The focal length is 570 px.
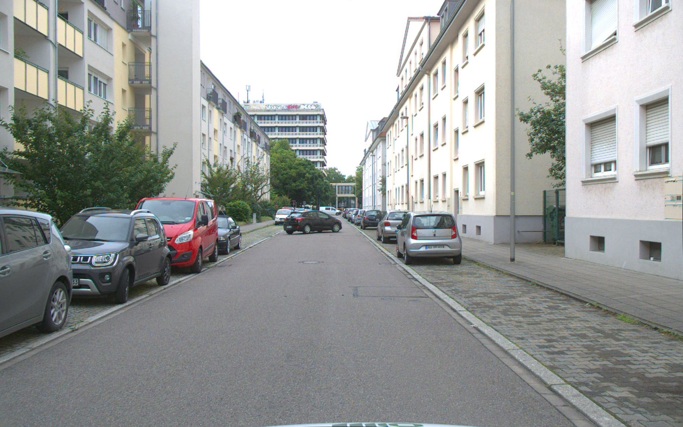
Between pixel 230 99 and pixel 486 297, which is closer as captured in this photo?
pixel 486 297

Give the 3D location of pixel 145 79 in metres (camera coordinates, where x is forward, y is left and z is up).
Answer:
(39.88, 13.98, 8.64)

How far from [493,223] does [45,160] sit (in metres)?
17.2

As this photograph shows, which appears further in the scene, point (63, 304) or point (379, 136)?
point (379, 136)

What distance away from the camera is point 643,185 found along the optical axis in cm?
1226

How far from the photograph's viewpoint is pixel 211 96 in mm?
62711

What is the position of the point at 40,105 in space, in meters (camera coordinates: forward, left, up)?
(26.00, 13.87, 4.50)

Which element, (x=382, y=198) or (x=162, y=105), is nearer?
(x=162, y=105)

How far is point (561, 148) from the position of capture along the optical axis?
713 inches

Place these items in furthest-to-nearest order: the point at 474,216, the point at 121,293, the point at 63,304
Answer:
1. the point at 474,216
2. the point at 121,293
3. the point at 63,304

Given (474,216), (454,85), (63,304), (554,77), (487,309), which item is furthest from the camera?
(454,85)

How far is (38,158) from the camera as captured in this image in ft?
72.3

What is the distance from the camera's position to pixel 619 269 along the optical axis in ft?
41.7

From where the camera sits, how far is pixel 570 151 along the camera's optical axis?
1602cm

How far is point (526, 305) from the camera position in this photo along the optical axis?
925cm

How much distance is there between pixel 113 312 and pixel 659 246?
34.9 feet

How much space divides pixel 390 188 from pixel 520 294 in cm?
5231

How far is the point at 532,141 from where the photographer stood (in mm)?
19016

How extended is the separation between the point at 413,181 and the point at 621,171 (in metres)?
30.7

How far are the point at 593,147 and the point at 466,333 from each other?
9.65 metres

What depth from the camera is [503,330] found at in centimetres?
739

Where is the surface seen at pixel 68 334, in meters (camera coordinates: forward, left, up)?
(7.59, 3.68, -1.56)

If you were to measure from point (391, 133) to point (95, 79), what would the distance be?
3478cm
